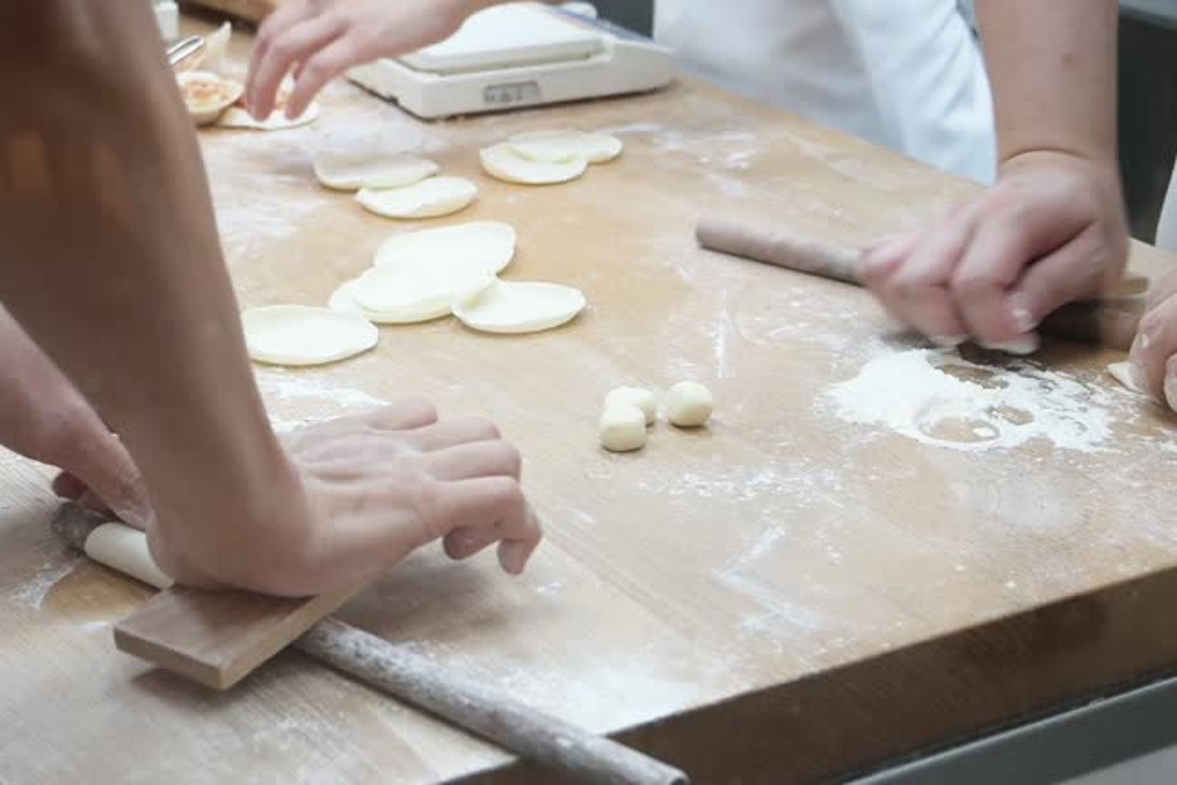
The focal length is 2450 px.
the wooden slat camera range: 1.11 meters
the rolling pin seen at (847, 268) overall length: 0.28 meters
the pale dough seen at (418, 288) end-to-end length: 0.09 meters
